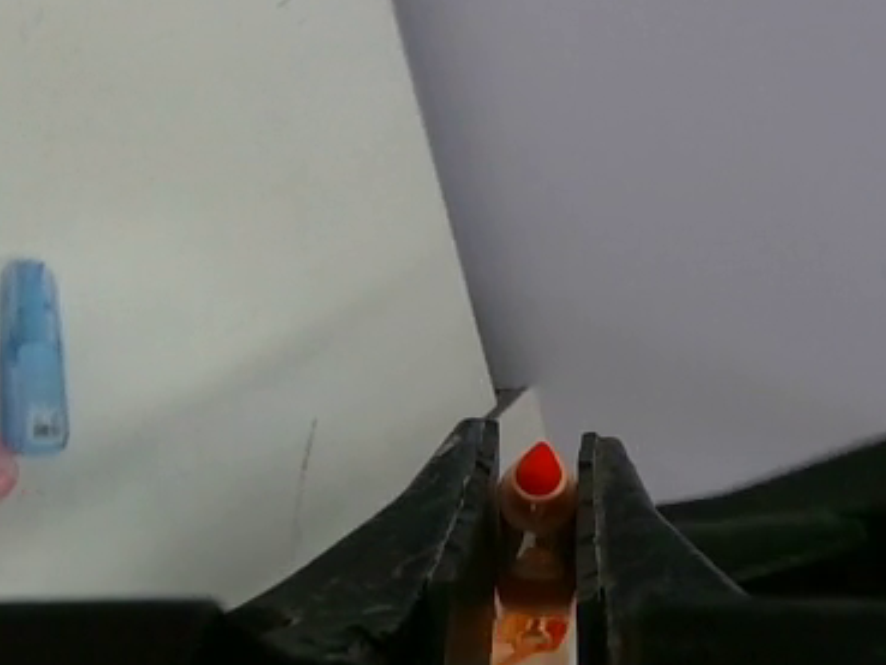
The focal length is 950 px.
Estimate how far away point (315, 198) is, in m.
0.602
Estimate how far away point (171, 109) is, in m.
0.498
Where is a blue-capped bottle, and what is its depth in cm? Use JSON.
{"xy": [32, 358], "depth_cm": 40.3}
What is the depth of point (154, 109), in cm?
48.8
